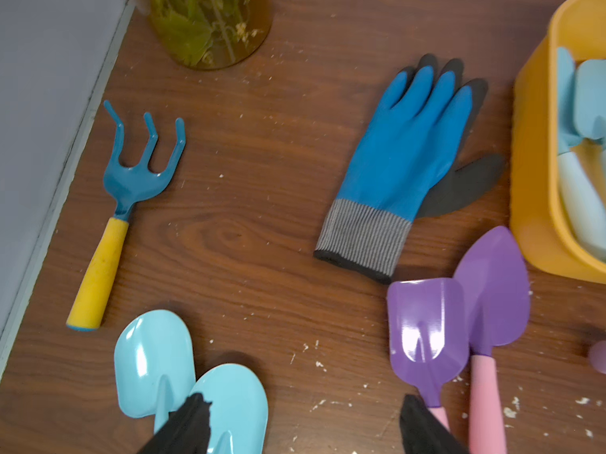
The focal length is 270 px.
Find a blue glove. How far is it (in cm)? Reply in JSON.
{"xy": [404, 157], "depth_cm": 27.1}
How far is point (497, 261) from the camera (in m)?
0.252
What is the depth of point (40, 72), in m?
0.289
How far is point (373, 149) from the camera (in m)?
0.276
